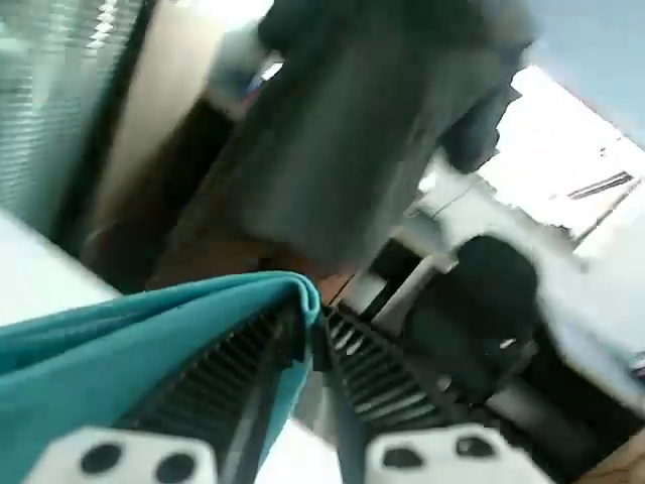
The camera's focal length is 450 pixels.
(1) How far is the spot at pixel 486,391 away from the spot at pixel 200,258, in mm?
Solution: 1423
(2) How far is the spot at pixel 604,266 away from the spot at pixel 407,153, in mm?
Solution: 1937
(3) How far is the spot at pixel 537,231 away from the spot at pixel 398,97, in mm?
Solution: 1873
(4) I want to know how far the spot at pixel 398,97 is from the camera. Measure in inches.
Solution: 42.0
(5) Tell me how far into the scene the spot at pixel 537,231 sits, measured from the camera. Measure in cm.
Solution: 261.3
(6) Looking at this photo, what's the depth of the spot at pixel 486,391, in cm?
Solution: 199.2
